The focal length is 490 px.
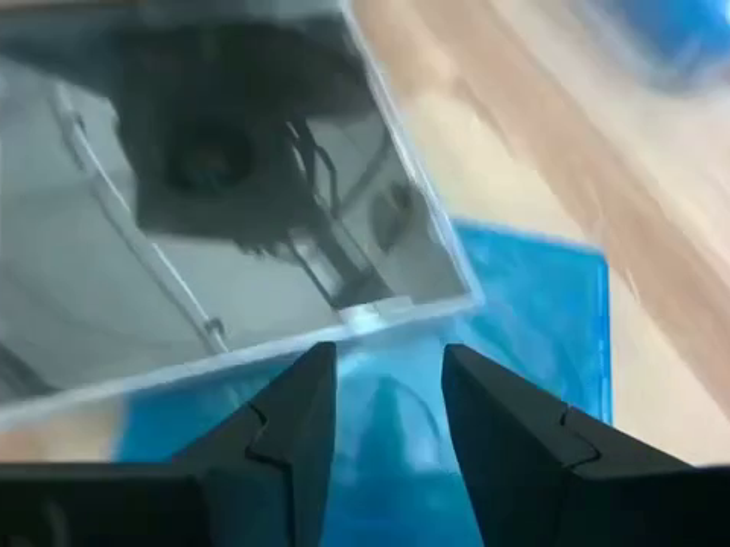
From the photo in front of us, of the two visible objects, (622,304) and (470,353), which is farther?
(622,304)

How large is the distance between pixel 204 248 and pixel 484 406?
97 mm

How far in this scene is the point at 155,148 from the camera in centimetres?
15.4

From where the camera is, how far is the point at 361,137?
0.172 meters

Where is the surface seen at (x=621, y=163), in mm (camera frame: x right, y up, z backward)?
(98, 42, -195)

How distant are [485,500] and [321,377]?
3.4cm

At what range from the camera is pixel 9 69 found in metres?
0.159

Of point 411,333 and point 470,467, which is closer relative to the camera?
point 470,467

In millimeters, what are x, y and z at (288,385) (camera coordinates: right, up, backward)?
(-13, -19, -82)

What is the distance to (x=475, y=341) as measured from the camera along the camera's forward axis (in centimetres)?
14.9

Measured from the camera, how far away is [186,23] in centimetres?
17.7

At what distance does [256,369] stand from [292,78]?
104 mm

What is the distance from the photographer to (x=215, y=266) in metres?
0.144

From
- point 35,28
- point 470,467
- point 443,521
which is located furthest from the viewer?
point 35,28

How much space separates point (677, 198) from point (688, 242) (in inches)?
0.72

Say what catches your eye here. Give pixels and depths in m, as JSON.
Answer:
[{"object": "blue case", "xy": [542, 318], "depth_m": 0.156}]

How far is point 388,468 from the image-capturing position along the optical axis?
0.131 meters

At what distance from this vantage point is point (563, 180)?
0.612ft
